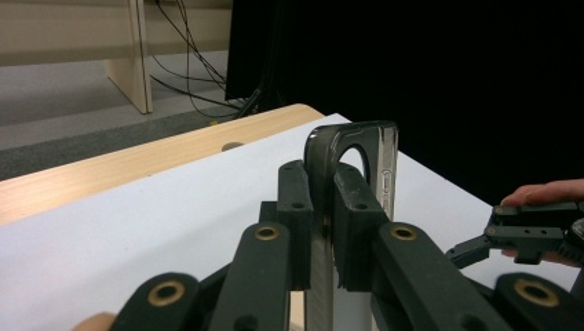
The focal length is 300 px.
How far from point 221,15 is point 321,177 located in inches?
68.97

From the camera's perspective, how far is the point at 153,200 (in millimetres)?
358

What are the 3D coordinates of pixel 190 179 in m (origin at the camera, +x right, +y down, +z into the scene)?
(-0.135, 0.019, 0.399)

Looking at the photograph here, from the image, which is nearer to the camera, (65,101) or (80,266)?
(80,266)

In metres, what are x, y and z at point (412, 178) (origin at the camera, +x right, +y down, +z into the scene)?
(0.201, 0.021, 0.495)

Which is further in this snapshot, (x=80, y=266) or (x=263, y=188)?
(x=263, y=188)

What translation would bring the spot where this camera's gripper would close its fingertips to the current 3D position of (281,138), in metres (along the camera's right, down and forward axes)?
(-0.027, -0.054, 0.406)

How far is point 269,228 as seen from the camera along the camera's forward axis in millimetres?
73

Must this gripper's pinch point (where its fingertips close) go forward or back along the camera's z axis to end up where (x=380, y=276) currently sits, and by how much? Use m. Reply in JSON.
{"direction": "back", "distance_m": 0.043}

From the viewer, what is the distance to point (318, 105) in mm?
1371

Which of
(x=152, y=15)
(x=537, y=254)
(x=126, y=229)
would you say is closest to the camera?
(x=537, y=254)

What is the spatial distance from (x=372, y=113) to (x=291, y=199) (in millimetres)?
1143

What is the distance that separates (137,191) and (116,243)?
0.257 feet

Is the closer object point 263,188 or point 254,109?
point 263,188

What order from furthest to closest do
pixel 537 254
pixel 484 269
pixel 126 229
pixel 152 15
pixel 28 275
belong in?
1. pixel 152 15
2. pixel 484 269
3. pixel 126 229
4. pixel 28 275
5. pixel 537 254

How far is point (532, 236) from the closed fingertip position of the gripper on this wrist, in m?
0.225

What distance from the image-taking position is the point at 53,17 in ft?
3.931

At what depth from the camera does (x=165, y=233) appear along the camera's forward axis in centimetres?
32.5

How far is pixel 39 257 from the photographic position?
0.277 m

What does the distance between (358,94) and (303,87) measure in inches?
12.39

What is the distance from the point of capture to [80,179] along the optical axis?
0.389 meters

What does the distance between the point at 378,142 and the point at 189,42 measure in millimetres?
1691

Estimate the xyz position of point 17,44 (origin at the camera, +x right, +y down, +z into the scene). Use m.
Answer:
(-1.094, -0.482, 1.186)

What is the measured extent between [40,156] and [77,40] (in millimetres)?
528

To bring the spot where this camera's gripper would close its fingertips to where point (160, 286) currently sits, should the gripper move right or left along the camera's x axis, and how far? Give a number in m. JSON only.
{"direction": "left", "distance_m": 0.034}

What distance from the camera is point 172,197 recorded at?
36.9 centimetres

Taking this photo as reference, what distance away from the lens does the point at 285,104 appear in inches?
60.11
